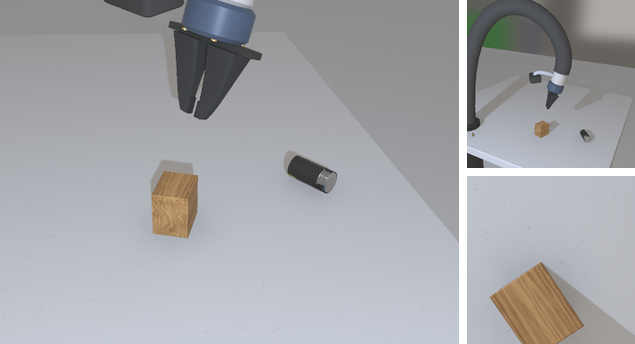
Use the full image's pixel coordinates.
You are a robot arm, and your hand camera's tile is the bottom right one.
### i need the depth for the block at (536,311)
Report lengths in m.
0.171

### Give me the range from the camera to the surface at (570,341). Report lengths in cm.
21.9

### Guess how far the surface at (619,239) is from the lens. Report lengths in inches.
8.7

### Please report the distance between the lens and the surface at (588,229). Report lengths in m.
0.219

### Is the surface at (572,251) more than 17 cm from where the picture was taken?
yes

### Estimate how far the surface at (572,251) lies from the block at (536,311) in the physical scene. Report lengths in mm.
63

